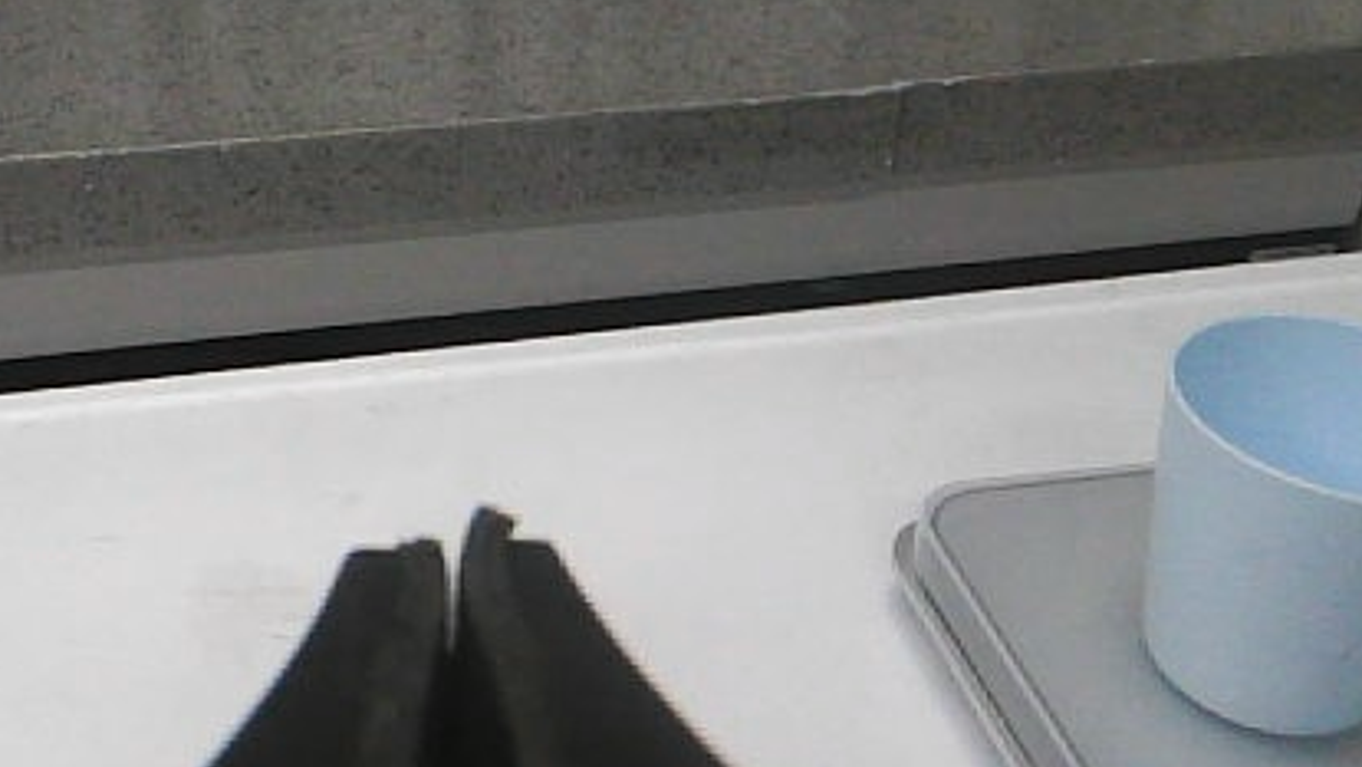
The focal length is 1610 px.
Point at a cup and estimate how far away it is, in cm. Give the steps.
Pixel: (1347, 581)
Opposite edges: (1293, 732), (1347, 324)
Size in pixels = sqrt((1347 - 1293)**2 + (732 - 324)**2) = 412 px
True size ~ 10.0 cm
Distance from the camera = focal length * true size / size in pixels = 1610 * 10.0 / 412 = 39.1 cm
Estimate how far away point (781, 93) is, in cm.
59.3
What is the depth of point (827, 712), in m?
0.459
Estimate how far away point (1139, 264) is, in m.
0.674
